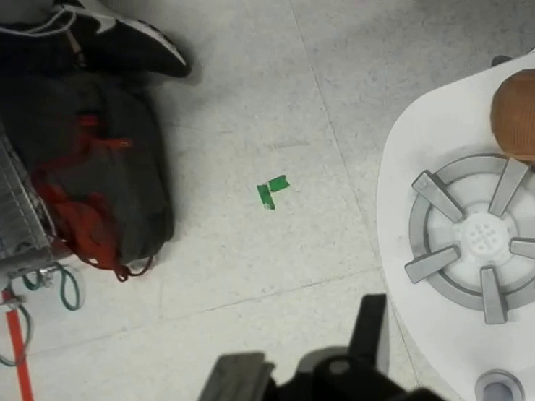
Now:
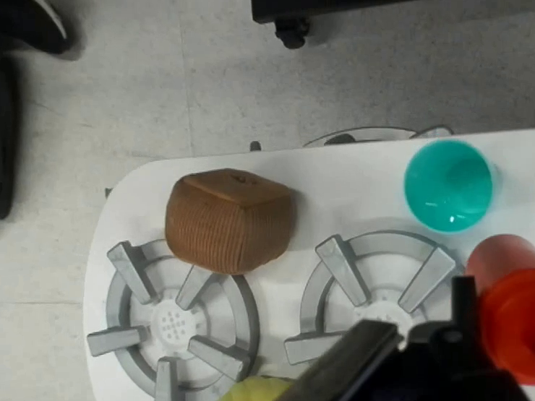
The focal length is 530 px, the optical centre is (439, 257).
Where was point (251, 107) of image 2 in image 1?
[379, 69]
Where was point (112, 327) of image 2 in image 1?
[421, 255]
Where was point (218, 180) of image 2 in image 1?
out of view
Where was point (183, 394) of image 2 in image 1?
[504, 297]
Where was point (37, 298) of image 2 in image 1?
[218, 302]
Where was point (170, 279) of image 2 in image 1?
[468, 197]
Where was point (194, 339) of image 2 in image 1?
[513, 240]
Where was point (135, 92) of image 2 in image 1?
[264, 87]
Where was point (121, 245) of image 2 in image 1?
[425, 173]
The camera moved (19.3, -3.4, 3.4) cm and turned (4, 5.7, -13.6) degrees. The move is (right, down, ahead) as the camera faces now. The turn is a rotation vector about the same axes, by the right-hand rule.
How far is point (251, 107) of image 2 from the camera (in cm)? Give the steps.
Match in image 1: (379, 69)
Lens distortion: small
With the camera's turn undone = (379, 69) rotated by (-4, -5.7, 13.6) degrees = (369, 93)
Parallax in x = 369 - 251 = 118 px
Pixels from centre = 369 - 439 = -70 px
Depth = (focal length · move right - pixels from centre · move ahead) / parallax = (530 · 19.3 - (-70) · 3.4) / 118 = (10229 - (-238)) / 118 = 10467 / 118 = 88.7 cm
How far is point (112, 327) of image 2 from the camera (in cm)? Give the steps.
Match in image 1: (421, 255)
Lens distortion: small
With the camera's turn undone = (421, 255) rotated by (-4, -5.7, 13.6) degrees = (365, 281)
Parallax in x = 365 - 112 = 253 px
Pixels from centre = 365 - 439 = -74 px
Depth = (focal length · move right - pixels from centre · move ahead) / parallax = (530 · 19.3 - (-74) · 3.4) / 253 = (10229 - (-251.6)) / 253 = 10480.6 / 253 = 41.4 cm
